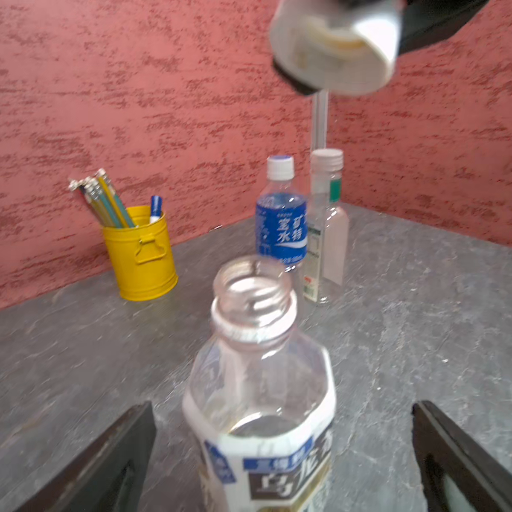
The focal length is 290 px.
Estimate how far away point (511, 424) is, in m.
0.276
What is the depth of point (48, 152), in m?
0.455
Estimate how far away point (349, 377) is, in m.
0.325
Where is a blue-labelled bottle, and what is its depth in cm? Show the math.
Pixel: (282, 203)
Opposite edges: (255, 214), (305, 214)
Size in pixels = 305 - 255 = 50 px
True size ≈ 5.7 cm
Distance = focal length × true size / size in pixels = 290 × 5.7 / 50 = 33.1 cm
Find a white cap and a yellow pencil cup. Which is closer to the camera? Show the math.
White cap: at (327, 158), depth ≈ 35.3 cm
Yellow pencil cup: at (140, 251), depth ≈ 41.8 cm
Comparison: 35.3 < 41.8
Answer: white cap
